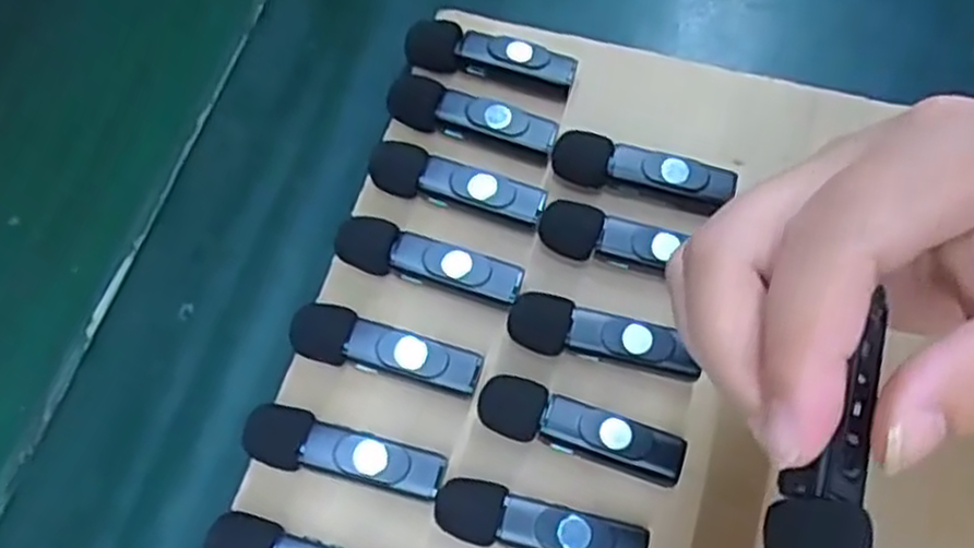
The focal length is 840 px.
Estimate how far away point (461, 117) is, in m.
0.309
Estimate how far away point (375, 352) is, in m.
0.276
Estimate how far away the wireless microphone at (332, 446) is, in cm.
27.1
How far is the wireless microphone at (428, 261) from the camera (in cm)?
29.5
